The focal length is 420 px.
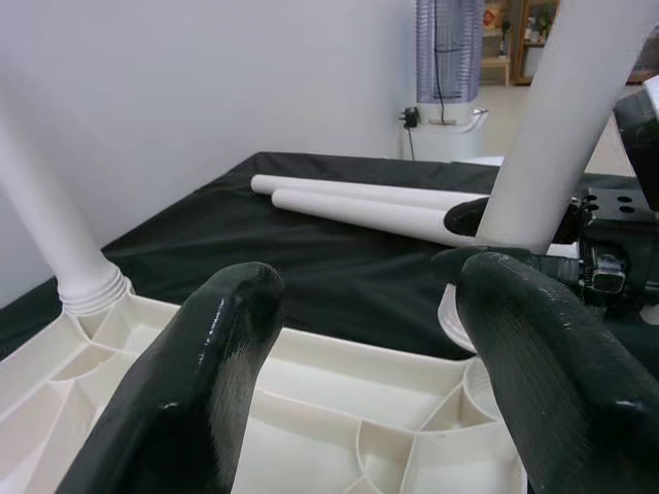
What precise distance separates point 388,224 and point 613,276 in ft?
0.962

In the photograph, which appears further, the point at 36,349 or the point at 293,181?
the point at 293,181

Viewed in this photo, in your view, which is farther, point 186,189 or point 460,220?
point 186,189

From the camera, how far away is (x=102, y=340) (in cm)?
35.9

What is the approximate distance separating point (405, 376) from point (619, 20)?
21.8cm

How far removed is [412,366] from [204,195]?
517 millimetres

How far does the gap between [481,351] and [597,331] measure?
3.0cm

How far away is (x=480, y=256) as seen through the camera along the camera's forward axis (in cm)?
9.6

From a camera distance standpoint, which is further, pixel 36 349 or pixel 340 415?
pixel 36 349

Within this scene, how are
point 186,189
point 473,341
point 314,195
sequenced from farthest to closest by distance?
point 186,189, point 314,195, point 473,341

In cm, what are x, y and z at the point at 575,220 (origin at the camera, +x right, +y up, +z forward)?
(13.7, 1.5, 23.0)

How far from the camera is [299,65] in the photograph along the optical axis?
0.832m

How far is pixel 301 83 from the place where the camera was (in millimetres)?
846

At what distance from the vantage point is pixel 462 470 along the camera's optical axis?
224 millimetres

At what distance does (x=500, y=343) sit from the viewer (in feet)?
0.259

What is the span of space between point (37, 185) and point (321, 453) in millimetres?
287

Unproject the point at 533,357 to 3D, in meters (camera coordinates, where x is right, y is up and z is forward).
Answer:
(0.034, -0.018, 0.069)

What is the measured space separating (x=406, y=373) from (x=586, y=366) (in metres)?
0.223

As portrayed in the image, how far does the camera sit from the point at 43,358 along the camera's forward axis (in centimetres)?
32.9

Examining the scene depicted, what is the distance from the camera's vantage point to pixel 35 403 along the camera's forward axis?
31.5 centimetres

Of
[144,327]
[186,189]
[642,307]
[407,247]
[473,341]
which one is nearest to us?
[473,341]

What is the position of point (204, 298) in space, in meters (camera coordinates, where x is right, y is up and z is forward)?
(-0.023, -0.009, 0.074)

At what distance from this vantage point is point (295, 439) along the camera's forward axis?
26.3 cm
